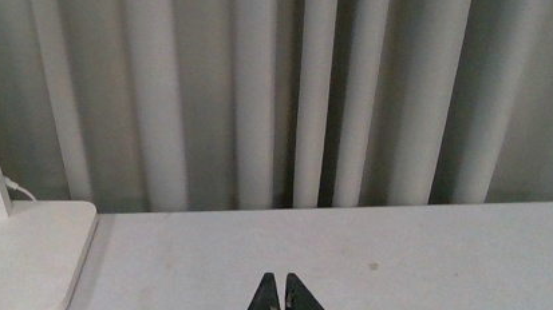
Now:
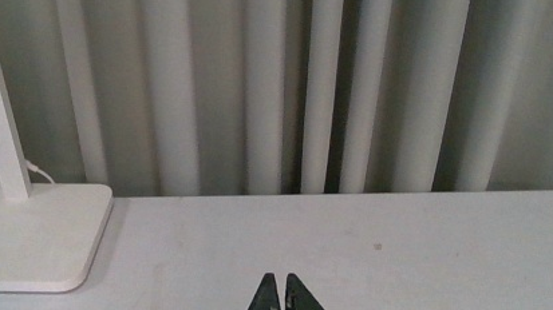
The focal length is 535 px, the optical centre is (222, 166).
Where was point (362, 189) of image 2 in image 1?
[356, 202]
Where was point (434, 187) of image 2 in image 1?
[431, 200]
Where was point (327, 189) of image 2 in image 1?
[320, 203]
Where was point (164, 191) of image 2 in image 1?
[151, 207]
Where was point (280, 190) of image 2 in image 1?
[272, 205]
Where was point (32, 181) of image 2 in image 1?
[12, 198]
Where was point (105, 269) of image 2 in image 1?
[88, 294]
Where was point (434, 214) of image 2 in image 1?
[432, 229]
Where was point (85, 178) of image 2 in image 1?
[68, 193]
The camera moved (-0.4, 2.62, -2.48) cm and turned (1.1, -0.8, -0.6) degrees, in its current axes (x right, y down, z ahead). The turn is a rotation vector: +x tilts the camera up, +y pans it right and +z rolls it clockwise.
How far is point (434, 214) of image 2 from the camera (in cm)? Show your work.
Same point in image 1: (432, 229)
Lens distortion: small
Corrected for the turn = (432, 229) rotated by (-1.1, 0.8, 0.6) degrees = (440, 242)
Parallax in y = 242 − 214 = 28 px
Pixels from centre = 242 − 166 = 76 px
Depth = (focal length × move down − pixels from centre × move ahead) ÷ parallax = (535 × 2.62 − 76 × (-2.48)) ÷ 28 = (1401.7 − (-188.48)) ÷ 28 = 1590.18 ÷ 28 = 56.8 cm
